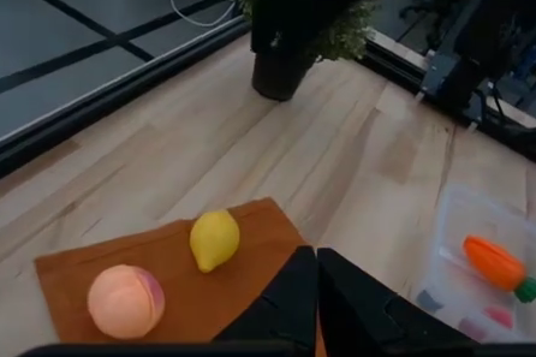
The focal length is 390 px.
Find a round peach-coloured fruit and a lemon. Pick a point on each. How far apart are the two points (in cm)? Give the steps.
Round peach-coloured fruit: at (125, 298), depth ≈ 26.9 cm
Lemon: at (215, 227), depth ≈ 33.7 cm
Difference in the image plane ≈ 6.8 cm
Depth difference = 33.7 − 26.9 = 6.8 cm
Total distance = √(difference in the image plane² + depth difference²) = √(6.8² + 6.8²) = 9.6 cm
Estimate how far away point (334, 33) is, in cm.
43.7
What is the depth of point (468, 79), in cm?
66.5
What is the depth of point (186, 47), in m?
0.555
